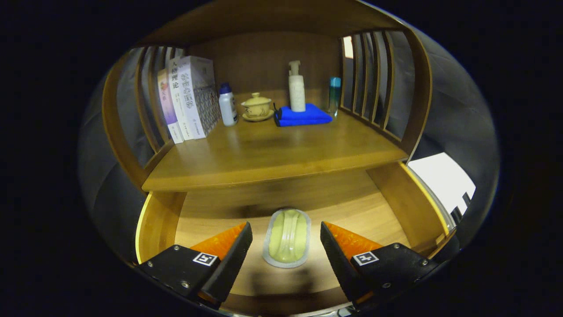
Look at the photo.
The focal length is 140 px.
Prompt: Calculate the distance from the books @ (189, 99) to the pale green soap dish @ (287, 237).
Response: 37.3 centimetres

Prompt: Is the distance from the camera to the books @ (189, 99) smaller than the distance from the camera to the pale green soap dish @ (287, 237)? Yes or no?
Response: no

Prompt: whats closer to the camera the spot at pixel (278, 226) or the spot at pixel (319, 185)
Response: the spot at pixel (278, 226)

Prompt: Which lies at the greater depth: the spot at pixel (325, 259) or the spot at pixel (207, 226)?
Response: the spot at pixel (207, 226)

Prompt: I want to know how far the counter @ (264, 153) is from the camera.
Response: 24.6 centimetres

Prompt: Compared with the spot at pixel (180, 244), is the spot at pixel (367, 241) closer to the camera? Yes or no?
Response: yes

